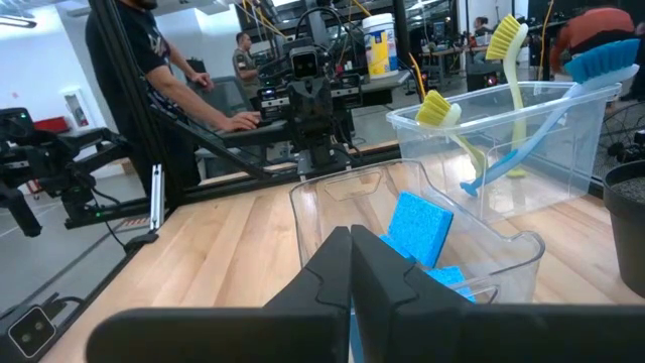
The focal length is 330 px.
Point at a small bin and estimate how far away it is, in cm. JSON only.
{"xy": [558, 164], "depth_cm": 43.8}
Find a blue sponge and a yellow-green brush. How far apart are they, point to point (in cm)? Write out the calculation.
Blue sponge: pixel (419, 225), depth ≈ 36.9 cm
Yellow-green brush: pixel (439, 114), depth ≈ 37.6 cm
Offset in the image plane ≈ 13.0 cm
Depth offset = 37.6 - 36.9 = 0.7 cm
Total distance = √(offset in the image plane² + depth offset²) = √(13.0² + 0.7²) = 13.0 cm
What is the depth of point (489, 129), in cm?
39.7
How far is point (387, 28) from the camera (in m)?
1.131
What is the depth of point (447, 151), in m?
0.406
